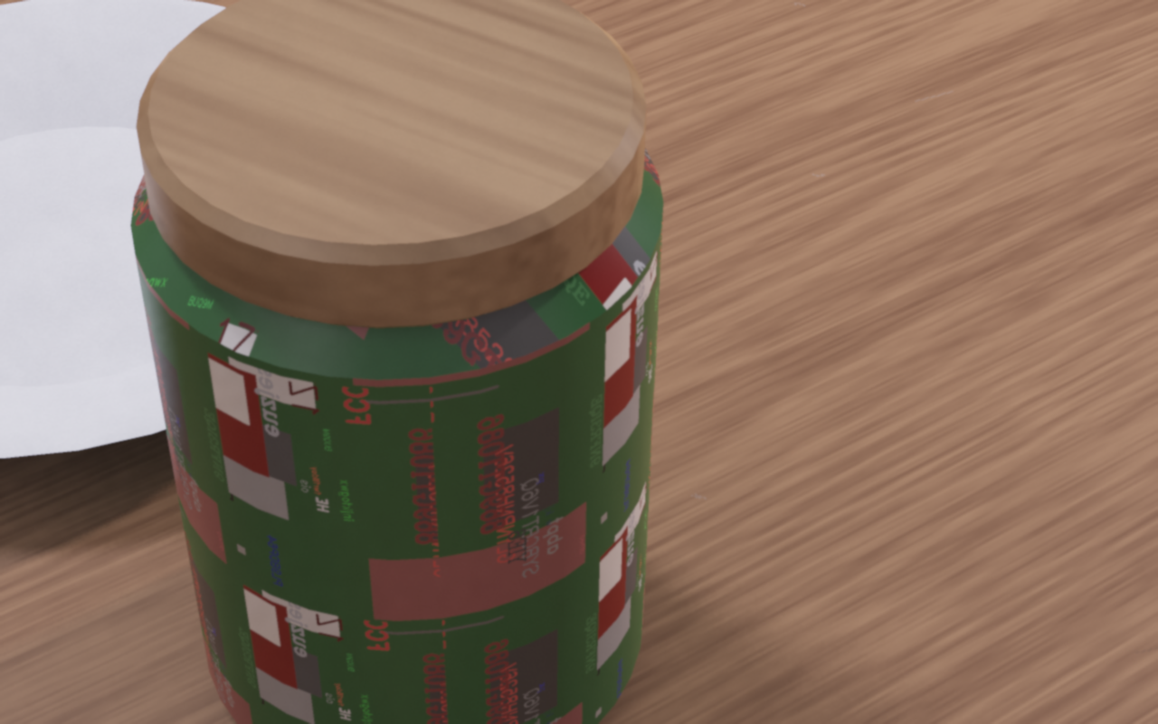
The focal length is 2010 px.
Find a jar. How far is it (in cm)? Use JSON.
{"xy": [405, 354], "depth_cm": 28.1}
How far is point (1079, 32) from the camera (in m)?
0.54
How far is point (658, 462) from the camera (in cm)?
41.6
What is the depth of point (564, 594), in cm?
32.5
